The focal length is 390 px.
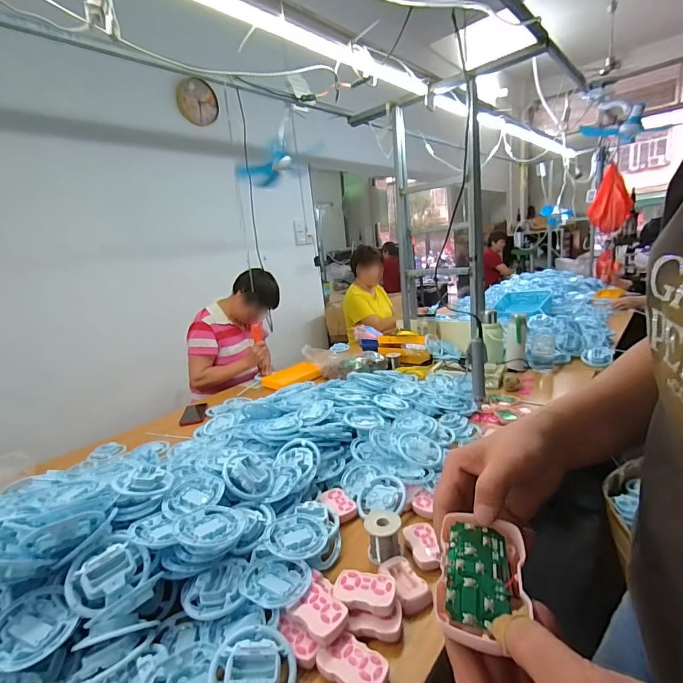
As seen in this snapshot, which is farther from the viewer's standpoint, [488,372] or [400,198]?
[400,198]

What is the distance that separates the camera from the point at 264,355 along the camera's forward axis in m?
1.686

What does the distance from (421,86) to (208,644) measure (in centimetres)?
169.1

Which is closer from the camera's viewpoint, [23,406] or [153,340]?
[23,406]

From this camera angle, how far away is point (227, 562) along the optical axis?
2.033 ft

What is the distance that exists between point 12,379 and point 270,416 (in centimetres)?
110.0

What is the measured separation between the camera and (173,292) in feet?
7.493

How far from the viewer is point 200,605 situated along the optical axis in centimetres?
56.3

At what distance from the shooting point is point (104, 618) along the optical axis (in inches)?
20.27

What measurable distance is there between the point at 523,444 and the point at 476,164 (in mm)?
1434

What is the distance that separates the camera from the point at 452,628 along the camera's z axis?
224 mm

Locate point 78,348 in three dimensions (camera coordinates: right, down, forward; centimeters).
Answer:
(-119.1, 3.0, 175.7)

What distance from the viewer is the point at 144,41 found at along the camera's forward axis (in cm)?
100.6

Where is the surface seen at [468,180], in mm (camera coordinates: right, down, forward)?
(494, -628, 1512)

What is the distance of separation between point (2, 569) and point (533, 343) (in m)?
1.537

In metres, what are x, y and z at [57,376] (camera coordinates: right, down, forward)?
(-1.208, 0.151, 1.653)

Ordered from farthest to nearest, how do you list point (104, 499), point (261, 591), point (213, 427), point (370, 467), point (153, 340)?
point (153, 340) → point (213, 427) → point (370, 467) → point (104, 499) → point (261, 591)

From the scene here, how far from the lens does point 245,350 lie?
168.3 cm

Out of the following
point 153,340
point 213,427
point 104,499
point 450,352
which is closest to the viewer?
point 104,499

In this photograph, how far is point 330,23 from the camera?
1071 mm

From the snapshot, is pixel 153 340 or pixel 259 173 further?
pixel 153 340

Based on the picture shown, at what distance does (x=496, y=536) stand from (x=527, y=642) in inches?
3.56

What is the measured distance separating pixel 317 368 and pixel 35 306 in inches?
44.38
